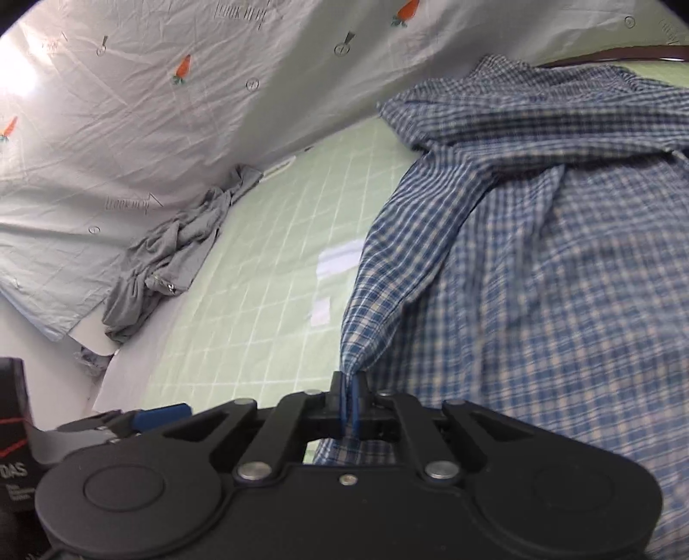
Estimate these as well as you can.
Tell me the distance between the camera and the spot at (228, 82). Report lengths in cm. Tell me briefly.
It's about 49.4 centimetres away.
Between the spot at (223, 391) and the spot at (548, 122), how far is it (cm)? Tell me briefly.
It's about 42.3 centimetres.
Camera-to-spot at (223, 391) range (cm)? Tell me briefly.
I'd say 29.8 centimetres.
